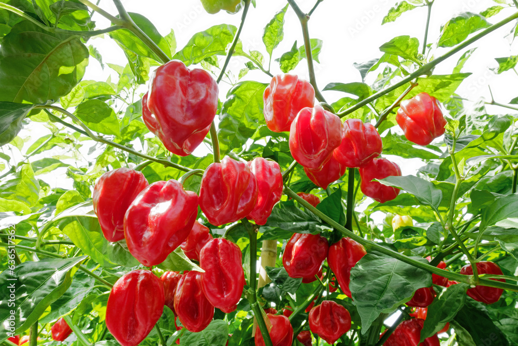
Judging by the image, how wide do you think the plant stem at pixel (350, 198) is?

0.5cm wide.

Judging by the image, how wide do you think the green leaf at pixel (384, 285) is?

4.9cm wide.

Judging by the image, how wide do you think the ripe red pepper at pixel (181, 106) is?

4.0cm wide.

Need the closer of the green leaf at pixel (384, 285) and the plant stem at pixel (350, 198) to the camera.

Going with the green leaf.

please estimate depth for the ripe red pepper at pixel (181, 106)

About 27.0cm from the camera.

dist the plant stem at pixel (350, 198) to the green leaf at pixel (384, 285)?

About 9.6cm, straight-line.

